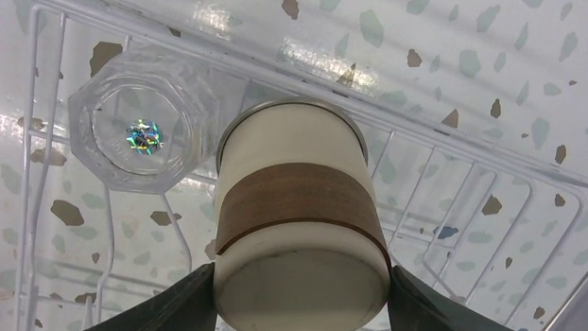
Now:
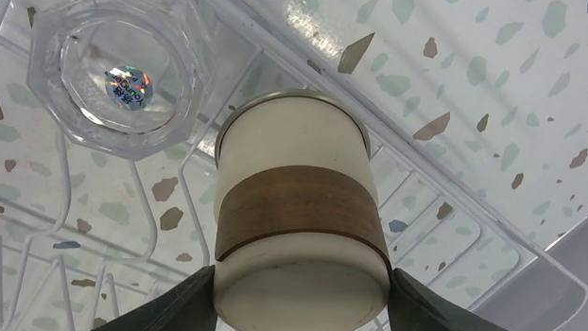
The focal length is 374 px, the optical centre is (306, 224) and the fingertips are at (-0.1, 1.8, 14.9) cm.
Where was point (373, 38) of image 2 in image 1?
[356, 67]
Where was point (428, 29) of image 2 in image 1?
[405, 44]
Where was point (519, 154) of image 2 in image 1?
[550, 127]
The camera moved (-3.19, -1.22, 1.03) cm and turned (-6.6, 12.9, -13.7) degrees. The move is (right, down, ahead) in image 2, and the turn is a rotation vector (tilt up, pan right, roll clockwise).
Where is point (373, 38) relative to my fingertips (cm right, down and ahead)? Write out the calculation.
Same point in image 1: (356, 67)
Lens distortion: small
Corrected for the turn = (356, 67) rotated by (6.6, -12.9, 13.7) degrees = (315, 24)
Disparity in x = 315 − 373 = -58 px
Pixels from centre = 315 − 306 = 9 px
Depth = (focal length × move right − pixels from centre × move ahead) ÷ disparity = (374 × (-3.19) − 9 × 1.03) ÷ (-58) = (-1193.06 − 9.27) ÷ (-58) = -1202.33 ÷ (-58) = 20.7 cm
Right of the camera = (x − centre x) × depth ÷ focal length = (373 − 306) × 20.7 ÷ 374 = 3.7 cm
Down from the camera = (y − centre y) × depth ÷ focal length = (38 − 224) × 20.7 ÷ 374 = -10.3 cm
From the fingertips = (right, down, depth) − fingertips = (3.7, -10.3, 20.7) − (-0.1, 1.8, 14.9) = (3.8, -12.1, 5.8) cm
Would closing now pinch that exact spot? no
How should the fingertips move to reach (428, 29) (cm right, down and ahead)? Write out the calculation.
Same point in image 1: (405, 44)
Lens distortion: small
Corrected for the turn = (405, 44) rotated by (6.6, -12.9, 13.7) degrees = (367, 18)
Disparity in x = 367 − 428 = -61 px
Pixels from centre = 367 − 306 = 61 px
Depth = (focal length × move right − pixels from centre × move ahead) ÷ disparity = (374 × (-3.19) − 61 × 1.03) ÷ (-61) = (-1193.06 − 62.83) ÷ (-61) = -1255.89 ÷ (-61) = 20.6 cm
Right of the camera ≈ 6.8 cm
Down from the camera ≈ -10.9 cm
From the fingertips = (right, down, depth) − fingertips = (6.8, -10.9, 20.6) − (-0.1, 1.8, 14.9) = (6.9, -12.7, 5.7) cm
Would closing now pinch that exact spot? no
